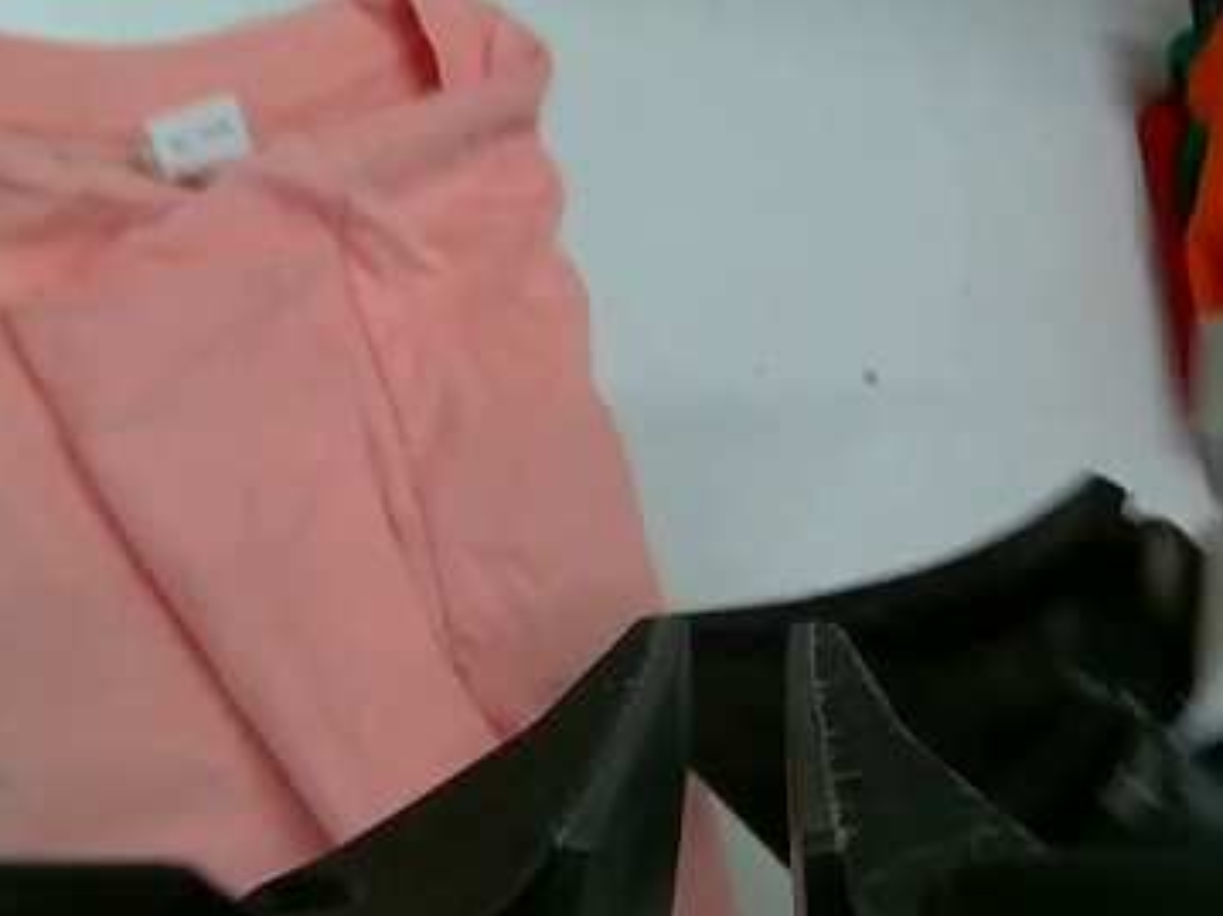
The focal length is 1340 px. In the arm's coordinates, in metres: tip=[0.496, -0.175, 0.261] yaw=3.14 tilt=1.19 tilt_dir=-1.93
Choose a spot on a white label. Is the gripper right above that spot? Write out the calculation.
White label: at (199, 137)
Spot straight below the gripper: (100, 692)
Gap right in the picture ≈ 0.011 m
Gap up in the picture ≈ 0.153 m
Picture right, in the arm's axes = (cos(yaw), sin(yaw)) = (cos(3.14), sin(3.14)) = (-1.000, 0.002)
Picture up, in the arm's axes = (-sin(yaw), cos(yaw)) = (-0.002, -1.000)
Move = gap right * picture right + gap up * picture up = 0.011 * (-1.000, 0.002) + 0.153 * (-0.002, -1.000) = (-0.011, -0.153) m
Goal = tip + move = (0.496, -0.175) + (-0.011, -0.153) = (0.485, -0.328) m
Distance to move = sqrt((-0.011)^2 + (-0.153)^2) = 0.153 m
Lined up (within 0.02 m)? 0.153 >= 0.02, so no
